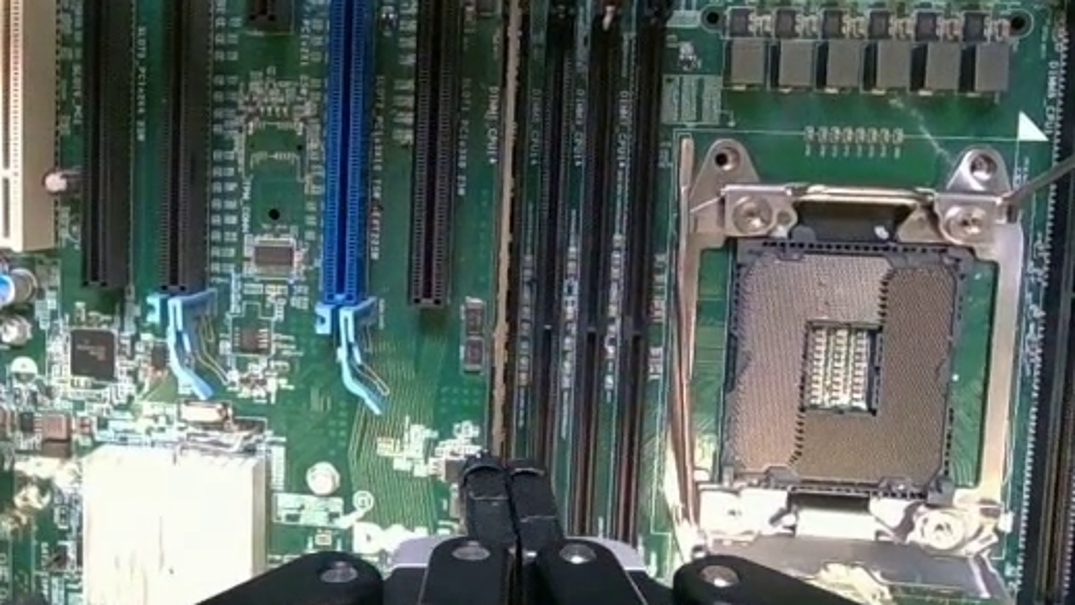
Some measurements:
Tell me if the open socket would slide into a 4.2cm opening without touching the sides. Answer yes or no.
no
How far from the camera would you say the open socket is? Give it in cm. Reply in plain English.
The camera is 18.8cm from the open socket.
i need the depth for the ram
Give it in cm. Reply in plain English.
19.3cm or so.
